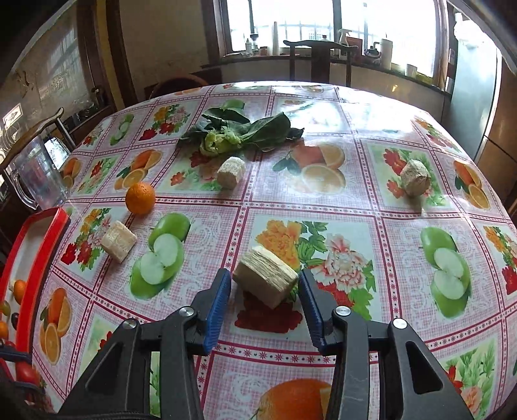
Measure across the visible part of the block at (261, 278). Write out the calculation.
Physical size ≈ 2.8 cm
Edges: (252, 294), (277, 256)
Size in pixels = √((277 − 252)² + (294 − 256)²) = 45 px
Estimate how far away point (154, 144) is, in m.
0.274
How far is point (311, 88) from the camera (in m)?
0.307
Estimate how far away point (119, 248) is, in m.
0.139
